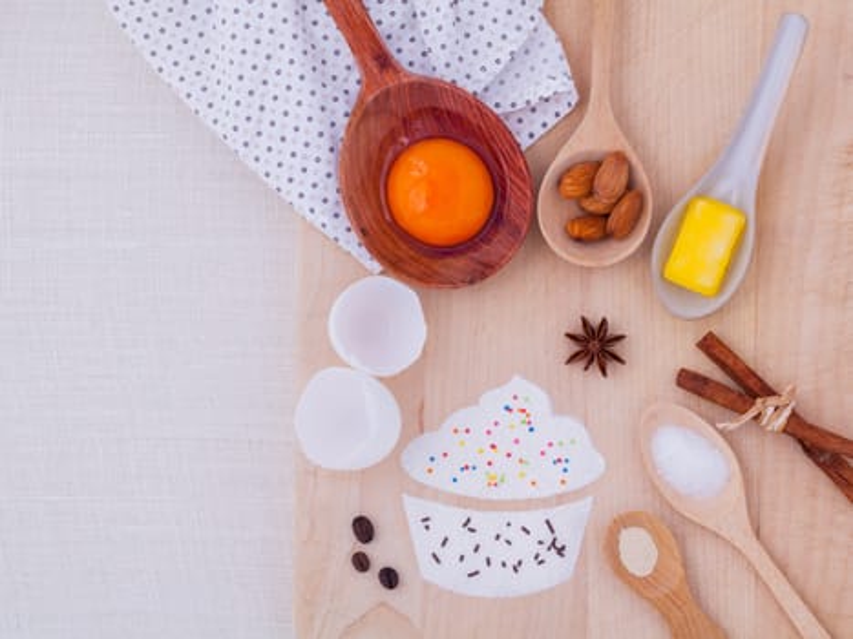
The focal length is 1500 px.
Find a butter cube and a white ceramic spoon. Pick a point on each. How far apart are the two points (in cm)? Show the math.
Butter cube: pixel (704, 245), depth ≈ 59.8 cm
White ceramic spoon: pixel (737, 174), depth ≈ 60.7 cm
Gap across the image ≈ 3.3 cm
Depth gap = 60.7 − 59.8 = 0.9 cm
Straight-line distance = √(gap across the image² + depth gap²) = √(3.3² + 0.9²) = 3.4 cm
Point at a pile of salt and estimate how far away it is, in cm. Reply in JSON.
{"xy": [689, 462], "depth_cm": 61.1}
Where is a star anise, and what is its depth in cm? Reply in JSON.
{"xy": [594, 345], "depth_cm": 61.0}
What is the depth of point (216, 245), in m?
0.695
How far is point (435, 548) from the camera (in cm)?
61.8
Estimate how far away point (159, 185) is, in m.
0.694
